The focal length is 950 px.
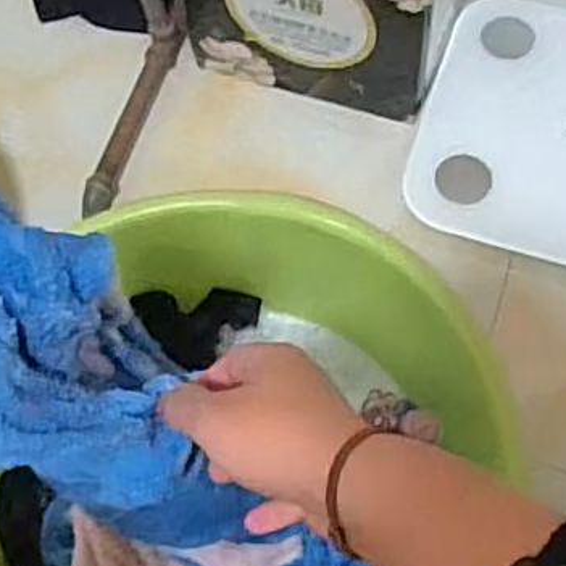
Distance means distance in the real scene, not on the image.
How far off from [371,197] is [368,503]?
2.107 feet

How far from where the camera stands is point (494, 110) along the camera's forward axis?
37.10 inches

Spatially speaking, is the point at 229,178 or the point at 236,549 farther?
the point at 229,178

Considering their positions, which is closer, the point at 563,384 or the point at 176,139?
the point at 563,384

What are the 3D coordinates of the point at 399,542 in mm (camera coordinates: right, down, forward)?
(42, 93, 341)

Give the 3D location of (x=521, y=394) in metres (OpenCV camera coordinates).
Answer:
(0.222, 0.103, 0.879)

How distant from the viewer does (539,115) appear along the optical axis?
94.2cm

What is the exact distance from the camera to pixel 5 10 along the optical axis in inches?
40.96

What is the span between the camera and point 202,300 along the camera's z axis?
33.77 inches

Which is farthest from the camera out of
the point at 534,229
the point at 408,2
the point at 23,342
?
the point at 534,229

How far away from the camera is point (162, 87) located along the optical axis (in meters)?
0.992

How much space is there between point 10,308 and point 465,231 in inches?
24.10

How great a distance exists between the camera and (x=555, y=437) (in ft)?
2.844

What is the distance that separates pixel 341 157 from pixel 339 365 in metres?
0.240

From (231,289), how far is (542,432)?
0.315m

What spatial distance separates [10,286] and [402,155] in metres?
0.669

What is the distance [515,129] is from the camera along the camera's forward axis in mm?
935

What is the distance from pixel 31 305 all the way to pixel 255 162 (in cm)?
63.3

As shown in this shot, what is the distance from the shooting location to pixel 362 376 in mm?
843

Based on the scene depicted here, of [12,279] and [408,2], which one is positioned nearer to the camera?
[12,279]

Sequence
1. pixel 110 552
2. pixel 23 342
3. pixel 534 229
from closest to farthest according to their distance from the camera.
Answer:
pixel 23 342 < pixel 110 552 < pixel 534 229

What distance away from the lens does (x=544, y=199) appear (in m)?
0.907

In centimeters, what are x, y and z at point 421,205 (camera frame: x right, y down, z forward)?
(13.3, -7.4, 90.6)
